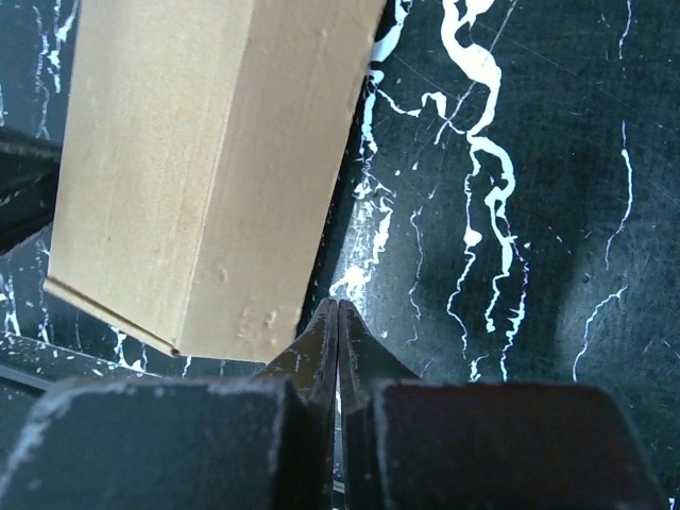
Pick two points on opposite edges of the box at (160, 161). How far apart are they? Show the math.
Real size ≈ 13.0 cm
Opposite edges: (64, 149), (332, 183)
Size in the image = sqrt((332 - 64)^2 + (183 - 149)^2) = 270 px
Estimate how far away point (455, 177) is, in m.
0.176
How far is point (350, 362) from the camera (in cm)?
8.9
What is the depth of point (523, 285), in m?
0.169
